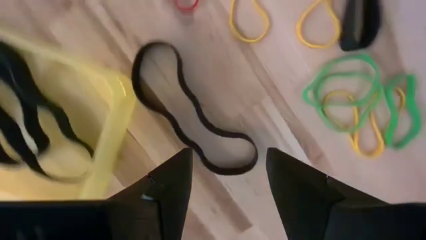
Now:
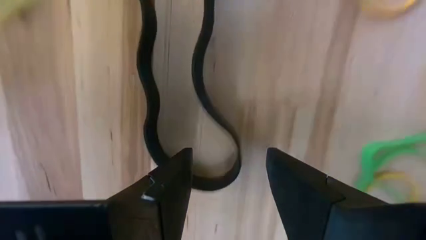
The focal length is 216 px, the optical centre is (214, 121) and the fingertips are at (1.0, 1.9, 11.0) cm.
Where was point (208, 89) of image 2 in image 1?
[214, 123]
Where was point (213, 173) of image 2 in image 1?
[241, 163]
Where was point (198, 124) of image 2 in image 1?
[222, 142]
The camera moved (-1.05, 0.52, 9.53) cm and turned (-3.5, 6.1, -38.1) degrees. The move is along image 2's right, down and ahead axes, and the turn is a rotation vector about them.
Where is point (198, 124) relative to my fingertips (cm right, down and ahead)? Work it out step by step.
Match in image 1: (222, 142)
Lens distortion: small
Without the rotation = (222, 142) rotated by (3.5, -6.1, 38.1) degrees = (190, 123)
Parallax in x = 190 - 198 = -8 px, too small to triangulate
Estimated depth: about 12.2 cm
Right of the camera = (x - centre x) * depth / focal length = (198 - 214) * 12.2 / 216 = -0.9 cm
Down from the camera = (y - centre y) * depth / focal length = (124 - 121) * 12.2 / 216 = 0.2 cm
From the fingertips = (right, down, depth) - fingertips = (-0.9, 0.2, 12.2) - (1.0, 1.9, 11.0) = (-1.9, -1.7, 1.2) cm
Between the fingers? no
